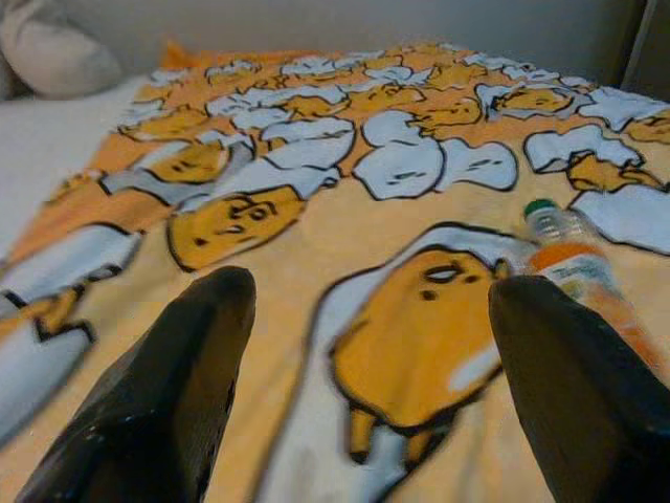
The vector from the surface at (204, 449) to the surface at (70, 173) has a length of sixty centimetres.
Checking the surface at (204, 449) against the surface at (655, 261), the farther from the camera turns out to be the surface at (655, 261).
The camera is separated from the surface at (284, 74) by ninety-three centimetres.
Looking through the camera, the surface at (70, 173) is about fifty-six centimetres away.
